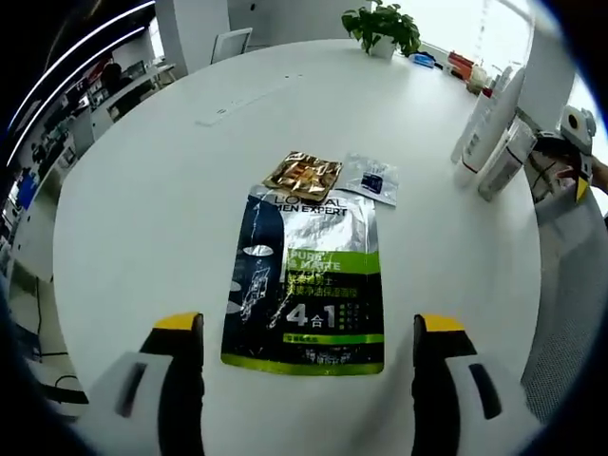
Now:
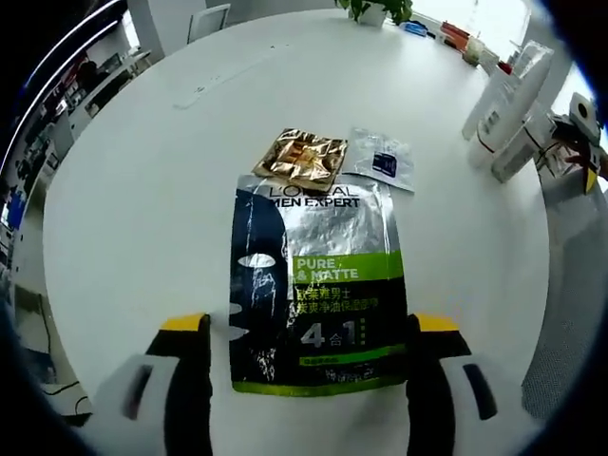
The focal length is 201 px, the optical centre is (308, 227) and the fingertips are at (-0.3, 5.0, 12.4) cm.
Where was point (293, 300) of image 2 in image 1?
[284, 283]
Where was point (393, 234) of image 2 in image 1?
[374, 238]
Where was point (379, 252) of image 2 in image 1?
[360, 251]
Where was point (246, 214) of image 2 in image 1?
[253, 214]
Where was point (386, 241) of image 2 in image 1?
[367, 243]
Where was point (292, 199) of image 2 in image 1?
[291, 205]
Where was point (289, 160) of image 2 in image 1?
[292, 176]
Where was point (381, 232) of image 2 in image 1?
[363, 236]
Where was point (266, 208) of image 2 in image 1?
[270, 211]
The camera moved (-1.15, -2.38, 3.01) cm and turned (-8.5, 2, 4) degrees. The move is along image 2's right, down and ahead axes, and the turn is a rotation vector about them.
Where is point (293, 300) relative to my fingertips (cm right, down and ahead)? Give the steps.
In image 1: (284, 283)
Lens distortion: small
Without the rotation = (284, 283) rotated by (8.5, -2, -4) degrees = (281, 254)
Parallax in y = 254 - 300 = -46 px
Pixels from centre = 254 - 227 = 27 px
Depth = (focal length · move down - pixels from centre · move ahead) / parallax = (201 · (-2.38) - 27 · 3.01) / (-46) = (-478.38 - 81.27) / (-46) = -559.65 / (-46) = 12.2 cm
Right of the camera ≈ -0.9 cm
Down from the camera ≈ 4.7 cm
From the fingertips = (right, down, depth) - fingertips = (-0.9, 4.7, 12.2) - (-0.3, 5.0, 12.4) = (-0.6, -0.3, -0.2) cm
Between the fingers? yes
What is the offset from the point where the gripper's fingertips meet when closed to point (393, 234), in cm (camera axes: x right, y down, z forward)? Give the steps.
In image 1: (374, 238)
Lens distortion: small
Without the rotation = (374, 238) rotated by (8.5, -2, -4) degrees = (366, 204)
Parallax in y = 204 - 234 = -30 px
Pixels from centre = 204 - 227 = -23 px
Depth = (focal length · move down - pixels from centre · move ahead) / parallax = (201 · (-2.38) - (-23) · 3.01) / (-30) = (-478.38 - (-69.23)) / (-30) = -409.15 / (-30) = 13.6 cm
Right of the camera ≈ 6.2 cm
Down from the camera ≈ 0.5 cm
From the fingertips = (right, down, depth) - fingertips = (6.2, 0.5, 13.6) - (-0.3, 5.0, 12.4) = (6.5, -4.5, 1.2) cm
Between the fingers? no
